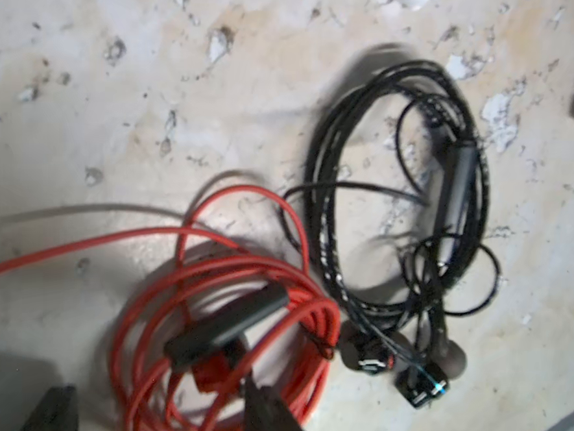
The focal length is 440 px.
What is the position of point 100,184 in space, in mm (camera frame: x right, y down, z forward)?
(-39, -6, 86)

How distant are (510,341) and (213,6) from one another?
0.186 metres

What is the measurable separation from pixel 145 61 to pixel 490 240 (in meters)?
0.150

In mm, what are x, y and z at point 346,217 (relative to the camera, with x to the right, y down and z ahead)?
(15, 0, 137)

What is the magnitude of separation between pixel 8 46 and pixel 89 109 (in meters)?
0.019

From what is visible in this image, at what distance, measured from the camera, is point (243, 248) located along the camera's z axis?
4.47 inches

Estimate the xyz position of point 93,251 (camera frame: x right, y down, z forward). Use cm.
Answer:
(-4.2, 0.8, 8.8)

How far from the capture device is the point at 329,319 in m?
0.128

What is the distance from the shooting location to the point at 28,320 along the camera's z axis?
83 millimetres

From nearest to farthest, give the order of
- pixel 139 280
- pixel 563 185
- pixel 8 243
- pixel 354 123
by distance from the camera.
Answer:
pixel 8 243 < pixel 139 280 < pixel 354 123 < pixel 563 185

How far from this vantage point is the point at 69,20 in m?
0.073

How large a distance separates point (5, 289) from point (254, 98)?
0.069m

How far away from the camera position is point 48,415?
7.9 centimetres

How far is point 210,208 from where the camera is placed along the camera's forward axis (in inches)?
4.15

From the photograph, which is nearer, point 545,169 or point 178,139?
point 178,139

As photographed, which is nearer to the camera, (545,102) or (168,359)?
(168,359)

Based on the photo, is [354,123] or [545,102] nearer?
[354,123]

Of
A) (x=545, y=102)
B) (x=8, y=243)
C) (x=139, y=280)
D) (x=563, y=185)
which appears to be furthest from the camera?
(x=563, y=185)

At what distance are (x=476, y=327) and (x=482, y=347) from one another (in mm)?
11

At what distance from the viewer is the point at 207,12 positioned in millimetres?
92

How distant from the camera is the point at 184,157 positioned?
9.7 cm

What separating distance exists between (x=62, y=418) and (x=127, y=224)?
3.8cm

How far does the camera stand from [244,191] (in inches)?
4.36
